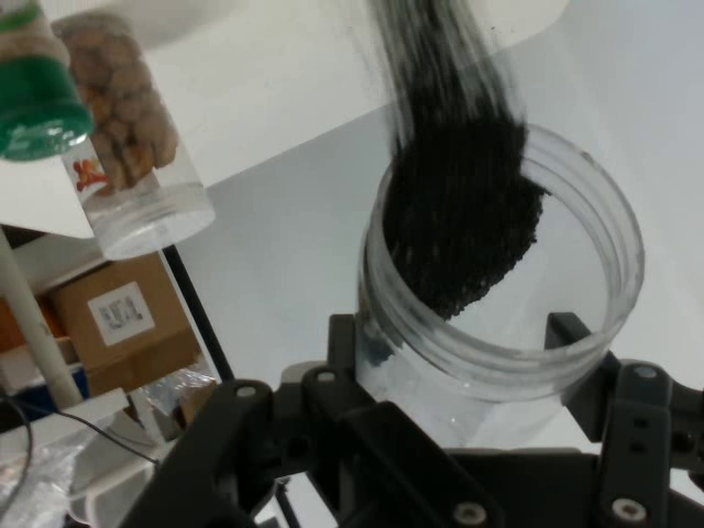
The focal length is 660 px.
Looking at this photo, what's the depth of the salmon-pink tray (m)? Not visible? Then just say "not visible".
not visible
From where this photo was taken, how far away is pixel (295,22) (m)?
0.471 m
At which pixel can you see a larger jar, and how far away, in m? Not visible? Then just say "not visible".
(127,132), 0.352 m
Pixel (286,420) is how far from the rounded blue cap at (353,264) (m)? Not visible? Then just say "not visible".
not visible
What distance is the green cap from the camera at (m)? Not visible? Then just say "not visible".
0.225 m
